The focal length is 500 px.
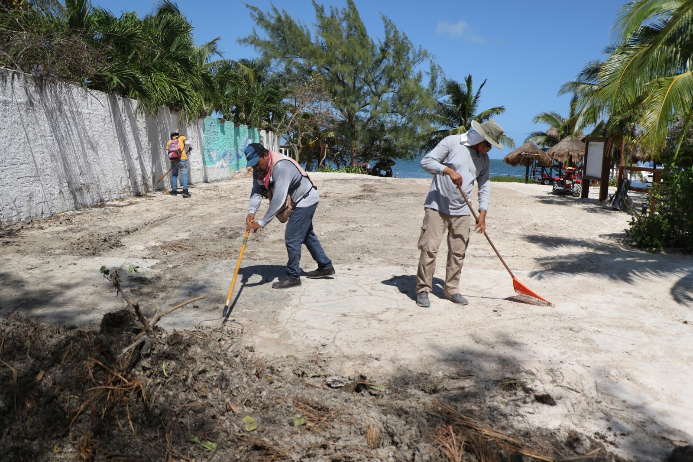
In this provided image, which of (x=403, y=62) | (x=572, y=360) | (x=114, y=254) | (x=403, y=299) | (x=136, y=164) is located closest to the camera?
(x=572, y=360)

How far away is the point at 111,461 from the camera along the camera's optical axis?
235 cm

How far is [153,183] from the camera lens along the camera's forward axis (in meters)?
12.7

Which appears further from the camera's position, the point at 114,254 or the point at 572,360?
the point at 114,254

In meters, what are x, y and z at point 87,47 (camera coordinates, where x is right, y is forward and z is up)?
(-4.83, 9.26, 3.43)

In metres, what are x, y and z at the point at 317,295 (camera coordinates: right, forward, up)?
(-0.29, 4.93, -0.64)

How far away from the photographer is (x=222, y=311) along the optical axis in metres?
4.36

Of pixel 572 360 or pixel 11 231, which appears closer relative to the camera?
pixel 572 360

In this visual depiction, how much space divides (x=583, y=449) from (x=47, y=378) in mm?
2846

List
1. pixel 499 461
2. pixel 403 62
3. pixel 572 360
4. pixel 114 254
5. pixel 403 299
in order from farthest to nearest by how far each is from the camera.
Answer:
pixel 403 62, pixel 114 254, pixel 403 299, pixel 572 360, pixel 499 461

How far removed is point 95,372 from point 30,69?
780cm

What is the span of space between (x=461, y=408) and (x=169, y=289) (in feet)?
10.6

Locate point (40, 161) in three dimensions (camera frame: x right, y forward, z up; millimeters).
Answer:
(-5085, 8250, 1157)

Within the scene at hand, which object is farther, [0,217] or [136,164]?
[136,164]

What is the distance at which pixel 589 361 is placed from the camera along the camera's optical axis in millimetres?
3516

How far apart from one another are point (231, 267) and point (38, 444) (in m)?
3.46

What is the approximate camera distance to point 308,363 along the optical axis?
3.42 meters

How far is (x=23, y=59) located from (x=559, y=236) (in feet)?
31.5

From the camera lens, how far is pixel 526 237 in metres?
8.34

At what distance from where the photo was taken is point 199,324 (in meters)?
3.99

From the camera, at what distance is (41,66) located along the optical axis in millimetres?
8633

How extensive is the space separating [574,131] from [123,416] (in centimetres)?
1286

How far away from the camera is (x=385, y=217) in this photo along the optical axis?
10.0 m
